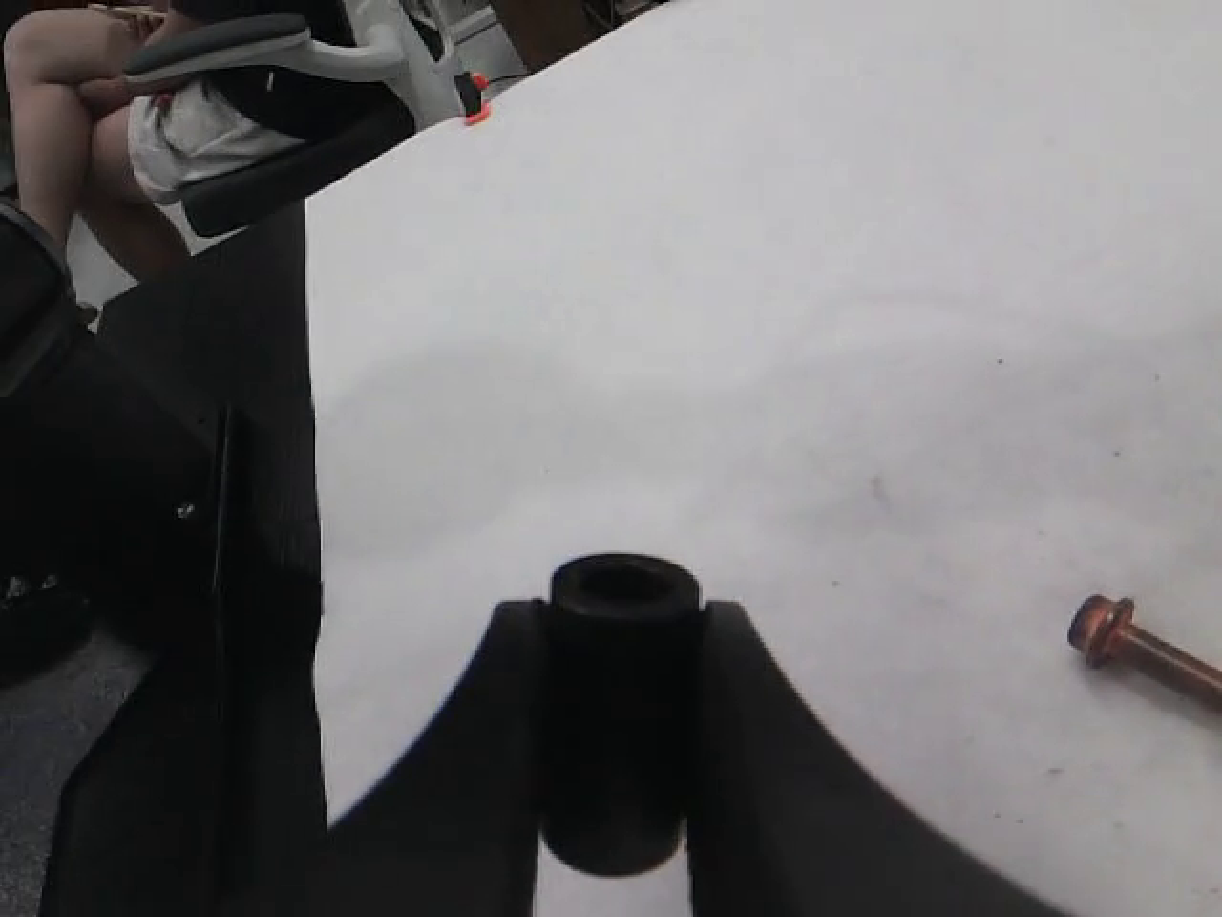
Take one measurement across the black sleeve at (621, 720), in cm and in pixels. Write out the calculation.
True size ≈ 3.7 cm
Edge pixels: (616, 876), (627, 555)
Size in the image = √((627 - 616)² + (876 - 555)²) = 321 px
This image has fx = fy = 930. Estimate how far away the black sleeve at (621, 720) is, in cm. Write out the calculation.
Distance from the camera = focal length × true size / size in the image = 930 × 3.7 / 321 = 10.7 cm
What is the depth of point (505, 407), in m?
0.406
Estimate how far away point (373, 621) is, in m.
0.353
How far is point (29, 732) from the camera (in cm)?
38.6
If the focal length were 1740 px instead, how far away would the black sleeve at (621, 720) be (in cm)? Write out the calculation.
Distance from the camera = focal length × true size / size in the image = 1740 × 3.7 / 321 = 20.1 cm
